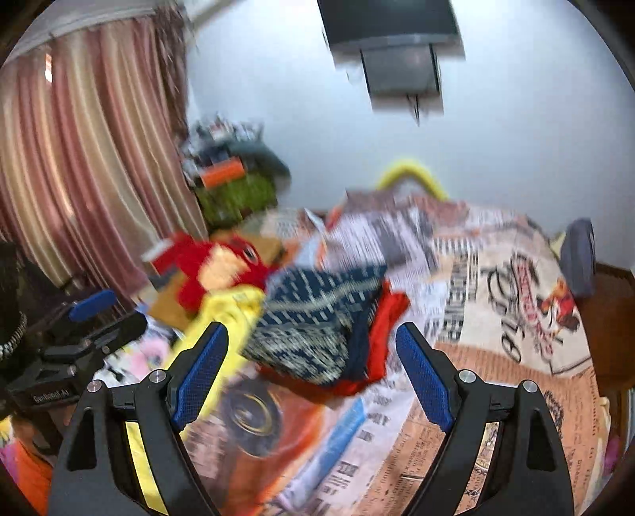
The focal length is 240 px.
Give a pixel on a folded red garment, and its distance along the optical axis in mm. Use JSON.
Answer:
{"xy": [391, 318], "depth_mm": 437}

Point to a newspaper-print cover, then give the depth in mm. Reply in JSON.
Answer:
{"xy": [496, 310], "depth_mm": 376}

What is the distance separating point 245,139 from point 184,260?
1.170 metres

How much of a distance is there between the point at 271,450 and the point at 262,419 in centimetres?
5.8

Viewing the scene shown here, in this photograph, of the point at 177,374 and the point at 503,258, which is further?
the point at 503,258

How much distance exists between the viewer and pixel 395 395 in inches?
12.64

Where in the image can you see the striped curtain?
[79,159]

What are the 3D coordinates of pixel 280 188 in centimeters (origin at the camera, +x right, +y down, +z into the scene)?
(-22.7, -57.9, 184.1)

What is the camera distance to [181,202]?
1598 millimetres

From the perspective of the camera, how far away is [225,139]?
4.750ft

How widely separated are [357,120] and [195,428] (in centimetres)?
154.3

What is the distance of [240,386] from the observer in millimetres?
397

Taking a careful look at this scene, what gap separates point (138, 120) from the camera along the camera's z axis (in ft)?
3.995

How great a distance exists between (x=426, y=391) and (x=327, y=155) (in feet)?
5.251

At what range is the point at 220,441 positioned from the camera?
301 millimetres

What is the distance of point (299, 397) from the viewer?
0.384 meters

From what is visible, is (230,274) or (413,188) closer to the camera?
(230,274)

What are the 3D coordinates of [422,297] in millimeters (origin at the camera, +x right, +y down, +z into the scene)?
(240, 74, 483)

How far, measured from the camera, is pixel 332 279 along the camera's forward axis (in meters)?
0.451

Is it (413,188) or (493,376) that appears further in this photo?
(413,188)
